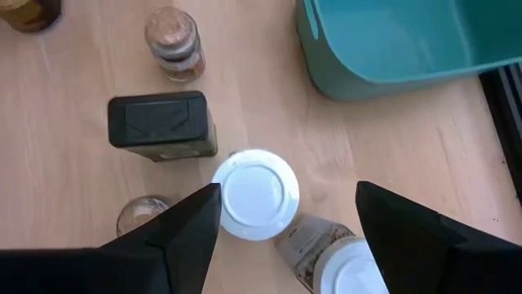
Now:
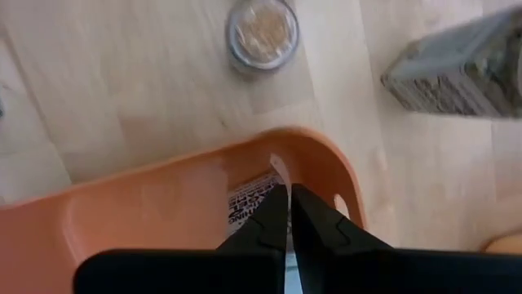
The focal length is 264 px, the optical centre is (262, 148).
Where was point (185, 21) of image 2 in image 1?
[109, 193]
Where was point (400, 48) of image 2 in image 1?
[292, 222]
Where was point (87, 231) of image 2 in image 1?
out of view
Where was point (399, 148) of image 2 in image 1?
out of view
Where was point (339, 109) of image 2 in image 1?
[235, 275]
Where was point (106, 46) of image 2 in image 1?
[38, 209]
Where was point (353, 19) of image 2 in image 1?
hidden
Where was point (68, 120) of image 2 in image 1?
out of view
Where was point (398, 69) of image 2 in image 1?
[281, 246]
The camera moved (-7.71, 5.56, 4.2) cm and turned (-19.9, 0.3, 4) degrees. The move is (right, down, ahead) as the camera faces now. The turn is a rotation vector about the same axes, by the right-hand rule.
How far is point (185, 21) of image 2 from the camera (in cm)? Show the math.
Same point in image 1: (109, 193)
Lens distortion: small
Corrected for the turn = (109, 193) rotated by (19.9, -0.3, -4) degrees = (108, 111)
Disparity in y = 111 - 21 = 90 px
Pixels from centre = 111 - 148 = -37 px
Depth = (focal length · move down - pixels from centre · move ahead) / disparity = (264 · 5.56 - (-37) · 4.2) / 90 = (1467.84 - (-155.4)) / 90 = 1623.24 / 90 = 18.0 cm
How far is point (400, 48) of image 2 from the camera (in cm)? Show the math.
Same point in image 1: (292, 222)
Lens distortion: small
Corrected for the turn = (292, 222) rotated by (19.9, -0.3, -4) degrees = (291, 126)
Disparity in x = 291 - 400 = -109 px
Pixels from centre = 291 - 262 = 29 px
Depth = (focal length · move right - pixels from centre · move ahead) / disparity = (264 · (-7.71) - 29 · 4.2) / (-109) = (-2035.44 - 121.8) / (-109) = -2157.24 / (-109) = 19.8 cm
